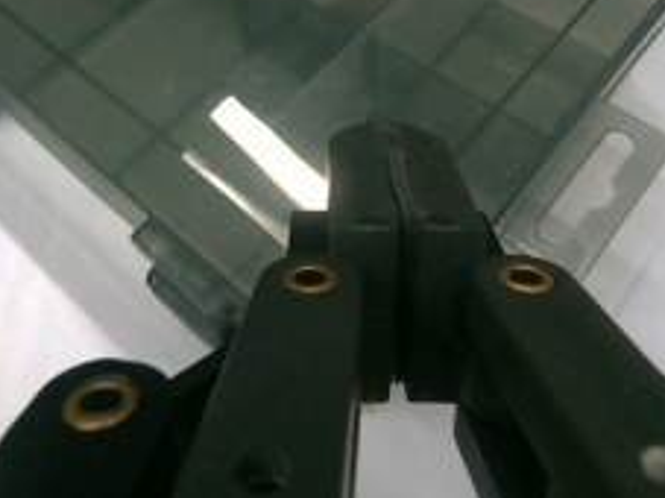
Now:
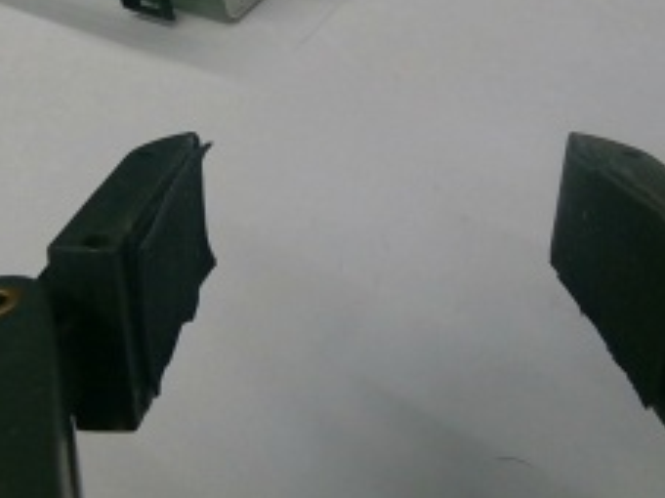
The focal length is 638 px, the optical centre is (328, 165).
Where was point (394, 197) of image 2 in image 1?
out of view
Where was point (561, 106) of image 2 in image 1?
out of view
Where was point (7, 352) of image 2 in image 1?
on the gripper
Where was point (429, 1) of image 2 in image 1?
out of view
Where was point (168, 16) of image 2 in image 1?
hidden
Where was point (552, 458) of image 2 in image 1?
out of view
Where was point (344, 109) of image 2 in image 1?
out of view
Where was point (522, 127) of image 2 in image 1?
out of view
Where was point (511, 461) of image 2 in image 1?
out of view
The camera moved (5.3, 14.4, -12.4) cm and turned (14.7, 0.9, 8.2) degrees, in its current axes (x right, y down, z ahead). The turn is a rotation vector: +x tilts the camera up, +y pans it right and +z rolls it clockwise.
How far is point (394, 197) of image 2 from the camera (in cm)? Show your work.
In image 1: out of view, so can't triangulate
Depth ≈ 17.7 cm
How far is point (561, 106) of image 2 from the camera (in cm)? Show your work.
In image 1: out of view, so can't triangulate
Depth ≈ 19.1 cm
